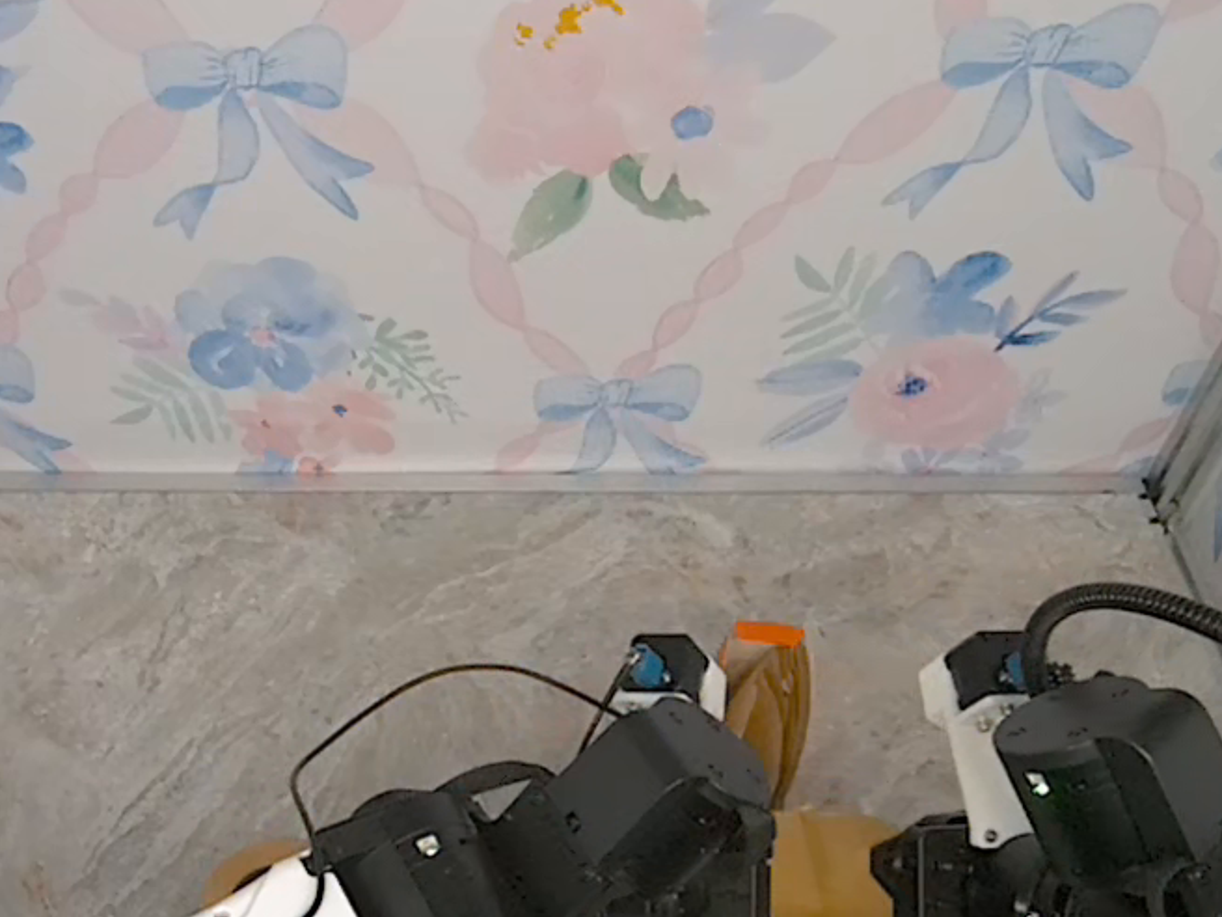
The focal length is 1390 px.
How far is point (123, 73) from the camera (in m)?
0.995
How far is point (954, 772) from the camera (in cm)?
106.4
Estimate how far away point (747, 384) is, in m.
1.216
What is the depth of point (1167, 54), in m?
0.981
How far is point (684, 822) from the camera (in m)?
0.517
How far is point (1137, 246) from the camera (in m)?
1.108
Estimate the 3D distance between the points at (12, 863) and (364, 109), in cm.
60.5
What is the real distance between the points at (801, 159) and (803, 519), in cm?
31.9
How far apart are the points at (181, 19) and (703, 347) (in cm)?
49.2
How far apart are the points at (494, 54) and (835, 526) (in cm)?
51.0
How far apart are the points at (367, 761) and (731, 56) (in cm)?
57.7
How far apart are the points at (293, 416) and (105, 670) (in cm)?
28.6
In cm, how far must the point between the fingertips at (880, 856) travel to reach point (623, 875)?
22.9
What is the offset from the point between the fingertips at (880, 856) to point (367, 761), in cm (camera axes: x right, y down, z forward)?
-27.3, -1.3, 36.3
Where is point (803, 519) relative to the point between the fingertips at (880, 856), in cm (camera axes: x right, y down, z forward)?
10.6, -21.1, 53.3
